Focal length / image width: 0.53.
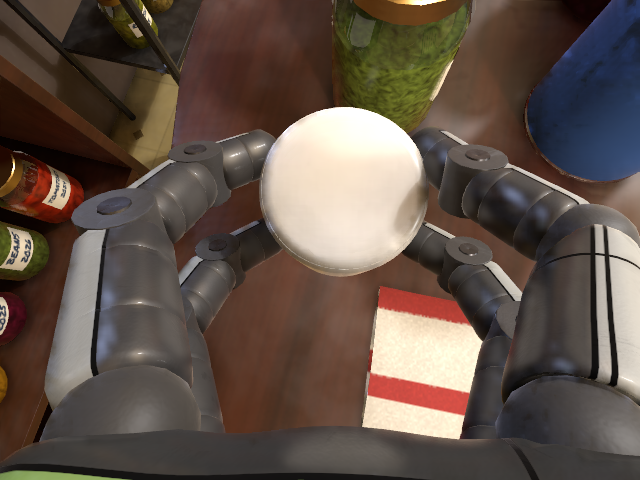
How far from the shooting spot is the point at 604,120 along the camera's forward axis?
210 millimetres

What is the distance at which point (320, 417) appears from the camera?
0.784ft

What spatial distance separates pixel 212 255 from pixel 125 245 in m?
0.057

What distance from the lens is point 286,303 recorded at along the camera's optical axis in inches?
10.07

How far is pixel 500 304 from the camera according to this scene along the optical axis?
10.3 cm

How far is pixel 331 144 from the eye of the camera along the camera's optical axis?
110 millimetres

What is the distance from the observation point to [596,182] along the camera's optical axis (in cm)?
26.1

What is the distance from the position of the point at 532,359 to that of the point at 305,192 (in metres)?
0.076

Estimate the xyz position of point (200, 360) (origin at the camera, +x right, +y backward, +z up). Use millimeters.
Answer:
(-32, -92, -32)

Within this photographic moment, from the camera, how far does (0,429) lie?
19.45 inches

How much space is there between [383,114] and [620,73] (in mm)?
129

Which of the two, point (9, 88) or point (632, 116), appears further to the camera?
point (9, 88)

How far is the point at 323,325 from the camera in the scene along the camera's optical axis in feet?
0.825

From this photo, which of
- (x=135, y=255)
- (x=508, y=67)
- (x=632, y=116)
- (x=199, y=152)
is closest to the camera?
(x=135, y=255)

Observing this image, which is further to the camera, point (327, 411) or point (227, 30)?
point (227, 30)

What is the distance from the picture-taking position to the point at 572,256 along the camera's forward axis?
63mm

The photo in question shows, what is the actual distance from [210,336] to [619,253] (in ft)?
0.796

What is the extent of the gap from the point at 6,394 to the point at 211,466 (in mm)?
676

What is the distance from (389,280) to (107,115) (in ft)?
3.742

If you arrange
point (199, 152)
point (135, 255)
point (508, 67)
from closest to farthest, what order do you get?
1. point (135, 255)
2. point (199, 152)
3. point (508, 67)

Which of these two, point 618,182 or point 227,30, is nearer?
point 618,182

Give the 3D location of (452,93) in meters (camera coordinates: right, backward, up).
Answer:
(0.108, -0.284, 0.120)

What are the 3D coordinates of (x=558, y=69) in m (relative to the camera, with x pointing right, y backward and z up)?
(0.163, -0.238, 0.117)
